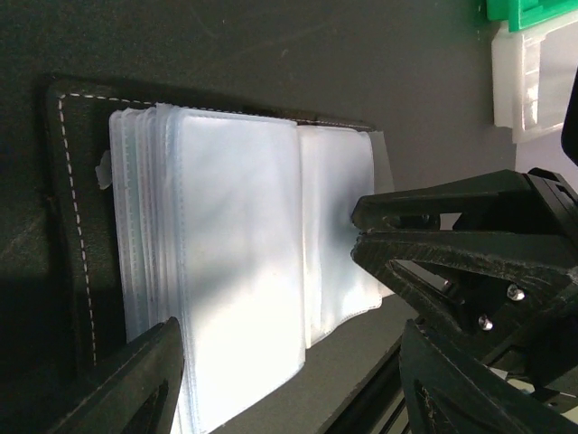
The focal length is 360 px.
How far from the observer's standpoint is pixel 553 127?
1.270 feet

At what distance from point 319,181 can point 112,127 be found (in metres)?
0.087

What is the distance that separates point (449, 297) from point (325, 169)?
84 mm

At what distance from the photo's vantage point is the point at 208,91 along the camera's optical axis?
115mm

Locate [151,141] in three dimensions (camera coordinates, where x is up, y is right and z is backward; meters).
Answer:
(0.019, -0.034, -0.088)

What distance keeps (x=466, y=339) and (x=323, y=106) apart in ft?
0.401

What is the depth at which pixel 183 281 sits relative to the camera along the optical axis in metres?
0.096

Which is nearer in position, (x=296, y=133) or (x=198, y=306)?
(x=198, y=306)

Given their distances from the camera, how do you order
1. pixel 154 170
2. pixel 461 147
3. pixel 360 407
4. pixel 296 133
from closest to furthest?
pixel 154 170, pixel 296 133, pixel 360 407, pixel 461 147

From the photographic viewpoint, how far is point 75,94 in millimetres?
86

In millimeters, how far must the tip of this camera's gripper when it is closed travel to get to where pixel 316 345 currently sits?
86

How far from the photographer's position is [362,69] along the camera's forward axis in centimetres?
18.5

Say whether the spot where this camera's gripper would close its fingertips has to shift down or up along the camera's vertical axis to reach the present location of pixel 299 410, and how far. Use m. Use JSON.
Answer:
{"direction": "down", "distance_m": 0.058}

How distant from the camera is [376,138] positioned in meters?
0.202

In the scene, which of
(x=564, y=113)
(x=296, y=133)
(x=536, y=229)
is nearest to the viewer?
(x=296, y=133)

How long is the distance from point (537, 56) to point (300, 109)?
0.335 meters

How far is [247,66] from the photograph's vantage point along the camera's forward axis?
12.7 cm

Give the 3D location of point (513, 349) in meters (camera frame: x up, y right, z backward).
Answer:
(-0.055, 0.095, -0.149)

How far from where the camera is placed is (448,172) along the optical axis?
308 mm

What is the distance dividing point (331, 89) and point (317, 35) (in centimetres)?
2.4

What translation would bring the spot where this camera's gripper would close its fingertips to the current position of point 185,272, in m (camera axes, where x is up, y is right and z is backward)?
(0.019, -0.029, -0.001)

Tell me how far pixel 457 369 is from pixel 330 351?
12.8 cm

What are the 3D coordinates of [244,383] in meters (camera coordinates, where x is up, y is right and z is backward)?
(-0.054, -0.015, -0.117)

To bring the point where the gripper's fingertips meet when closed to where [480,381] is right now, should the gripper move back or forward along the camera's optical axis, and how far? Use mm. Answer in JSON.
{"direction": "back", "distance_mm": 34}

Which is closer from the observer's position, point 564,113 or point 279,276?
point 279,276

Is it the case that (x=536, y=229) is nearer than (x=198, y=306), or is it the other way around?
(x=198, y=306)

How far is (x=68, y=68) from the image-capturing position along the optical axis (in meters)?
0.084
